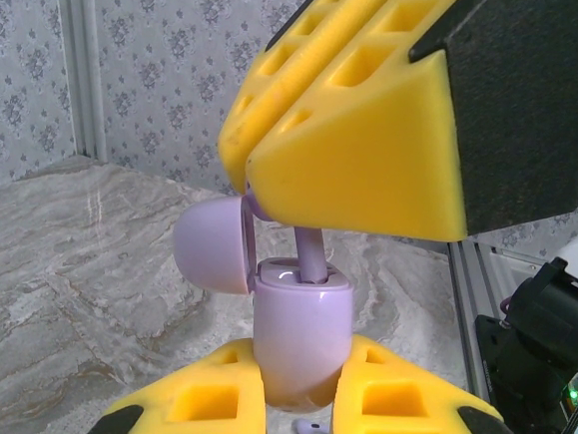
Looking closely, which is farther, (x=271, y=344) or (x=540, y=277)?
(x=540, y=277)

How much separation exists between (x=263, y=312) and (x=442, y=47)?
5.3cm

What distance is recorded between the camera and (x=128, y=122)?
762 millimetres

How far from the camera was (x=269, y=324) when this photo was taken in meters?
0.07

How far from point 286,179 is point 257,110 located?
0.02 metres

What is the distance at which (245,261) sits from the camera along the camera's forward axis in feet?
0.25

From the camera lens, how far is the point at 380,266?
57.8 centimetres

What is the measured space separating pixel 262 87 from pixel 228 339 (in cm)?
37.4

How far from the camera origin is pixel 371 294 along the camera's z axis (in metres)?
0.52

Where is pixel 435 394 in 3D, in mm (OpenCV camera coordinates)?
(24, 29, 64)

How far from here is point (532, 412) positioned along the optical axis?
38.3 centimetres

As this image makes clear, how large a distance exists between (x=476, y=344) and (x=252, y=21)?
1.831 ft

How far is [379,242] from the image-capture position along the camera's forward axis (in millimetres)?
637

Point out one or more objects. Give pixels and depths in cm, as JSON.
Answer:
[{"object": "lilac charging case", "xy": [302, 327], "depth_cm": 7.1}, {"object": "loose lilac earbud", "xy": [310, 427], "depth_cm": 34.2}]

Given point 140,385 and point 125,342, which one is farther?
point 125,342

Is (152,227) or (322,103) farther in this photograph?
(152,227)

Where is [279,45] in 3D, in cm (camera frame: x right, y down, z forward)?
(-0.2, -3.9, 8.9)

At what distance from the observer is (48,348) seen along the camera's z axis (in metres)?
0.37
